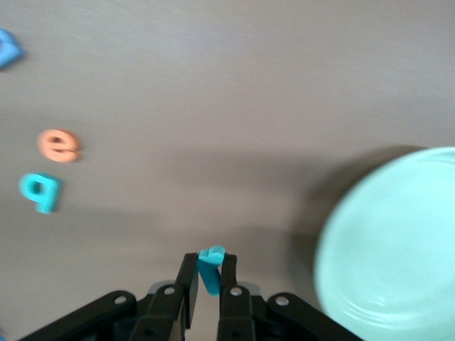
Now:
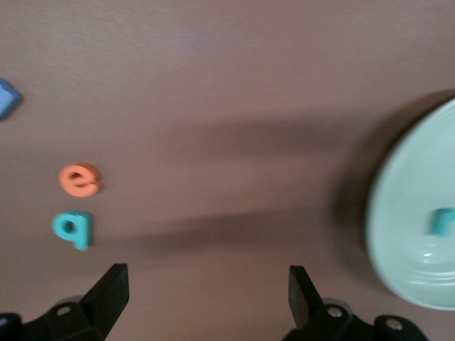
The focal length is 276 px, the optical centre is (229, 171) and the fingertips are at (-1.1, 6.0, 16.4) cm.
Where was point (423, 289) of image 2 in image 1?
[353, 322]
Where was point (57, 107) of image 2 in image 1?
[57, 73]
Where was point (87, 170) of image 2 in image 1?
[69, 138]
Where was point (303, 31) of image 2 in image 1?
[299, 62]
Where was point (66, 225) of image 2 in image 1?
[34, 185]
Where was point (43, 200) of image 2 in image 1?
[17, 156]
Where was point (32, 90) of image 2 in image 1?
[37, 51]
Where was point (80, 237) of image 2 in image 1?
[45, 200]
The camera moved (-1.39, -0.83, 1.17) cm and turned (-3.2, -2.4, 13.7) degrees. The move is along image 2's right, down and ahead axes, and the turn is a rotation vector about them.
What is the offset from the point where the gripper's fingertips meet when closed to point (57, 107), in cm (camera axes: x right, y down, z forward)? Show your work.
In image 1: (57, 73)
Lens distortion: small
Without the rotation = (57, 73) rotated by (3.2, 2.4, -13.7) degrees = (50, 100)
Parallax in x = 50 − 57 = -7 px, too small to triangulate
Depth by eye ≈ 20.0 cm
Right of the camera = (x − centre x) × depth / focal length = (57 − 229) × 20.0 / 276 = -12.5 cm
Down from the camera = (y − centre y) × depth / focal length = (107 − 171) × 20.0 / 276 = -4.6 cm
From the fingertips = (right, down, depth) − fingertips = (-12.5, -4.6, 20.0) − (-1.1, 6.0, 16.4) = (-11.4, -10.6, 3.6) cm
Between the fingers? no
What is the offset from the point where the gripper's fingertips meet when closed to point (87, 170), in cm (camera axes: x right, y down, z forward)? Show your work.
In image 1: (69, 138)
Lens distortion: small
Without the rotation = (69, 138) rotated by (3.2, 2.4, -13.7) degrees = (78, 160)
Parallax in y = 160 − 170 = -10 px
Pixels from centre = 160 − 171 = -11 px
Depth = (focal length × move down − pixels from centre × move ahead) / parallax = (276 × (-0.83) − (-11) × 1.17) / (-10) = (-229.08 − (-12.87)) / (-10) = -216.21 / (-10) = 21.6 cm
Right of the camera = (x − centre x) × depth / focal length = (87 − 229) × 21.6 / 276 = -11.1 cm
Down from the camera = (y − centre y) × depth / focal length = (170 − 171) × 21.6 / 276 = -0.1 cm
From the fingertips = (right, down, depth) − fingertips = (-11.1, -0.1, 21.6) − (-1.1, 6.0, 16.4) = (-10.0, -6.1, 5.2) cm
Between the fingers? no
